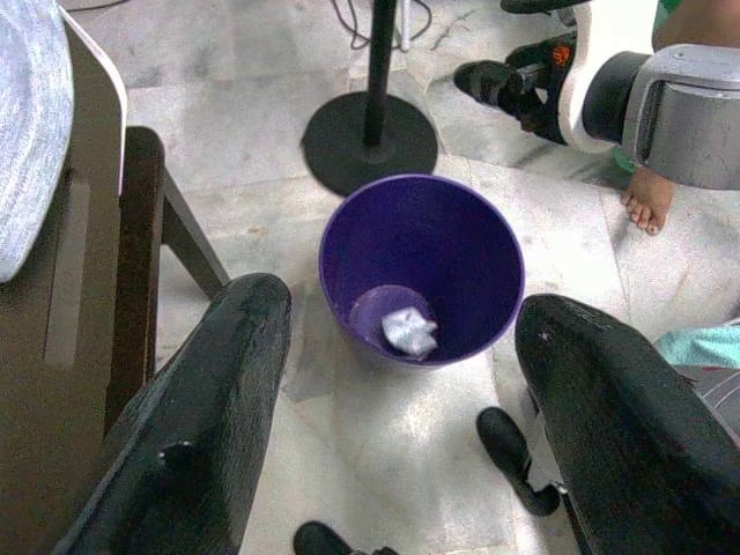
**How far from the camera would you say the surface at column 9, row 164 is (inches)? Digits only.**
8.3

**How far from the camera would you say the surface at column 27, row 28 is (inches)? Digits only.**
9.1

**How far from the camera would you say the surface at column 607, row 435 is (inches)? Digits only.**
2.7

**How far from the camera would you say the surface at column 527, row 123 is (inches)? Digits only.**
12.3

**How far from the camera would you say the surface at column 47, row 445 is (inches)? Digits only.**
10.0

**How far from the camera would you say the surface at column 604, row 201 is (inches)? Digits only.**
40.7

